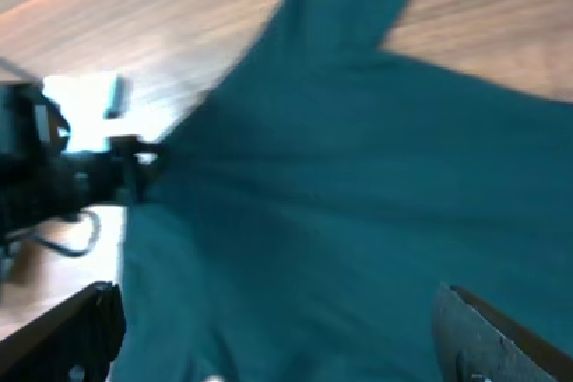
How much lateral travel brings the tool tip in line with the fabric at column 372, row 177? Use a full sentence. The lateral offset of the fabric at column 372, row 177 from the gripper fingertips is 3.5 in to the right.
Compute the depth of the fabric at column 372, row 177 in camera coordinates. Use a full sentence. The fabric at column 372, row 177 appears at a camera distance of 17.1 in.
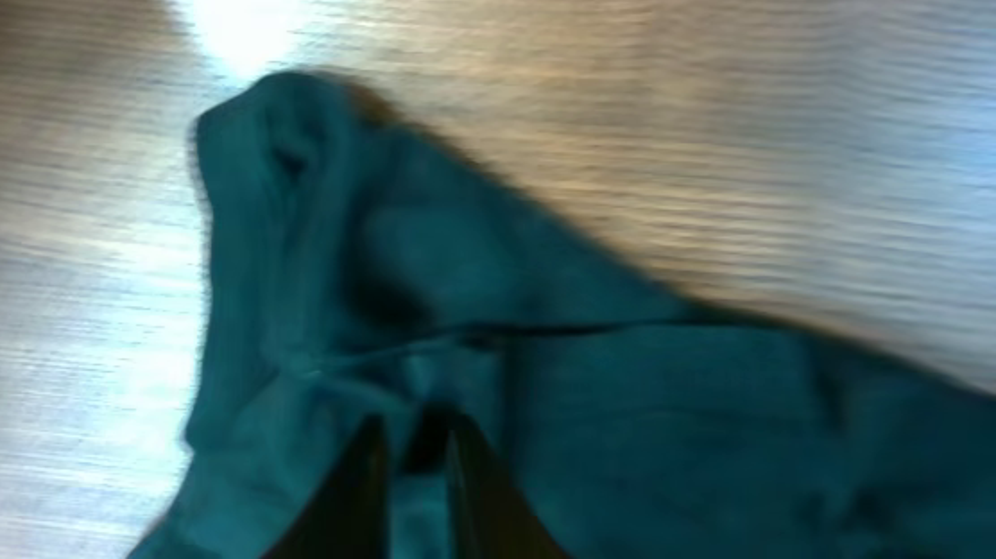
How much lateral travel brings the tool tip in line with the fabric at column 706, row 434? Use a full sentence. The lateral offset of the fabric at column 706, row 434 from the gripper fingertips is 2.6 in to the right.
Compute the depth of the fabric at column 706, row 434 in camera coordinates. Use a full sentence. The fabric at column 706, row 434 appears at a camera distance of 5.3 in.
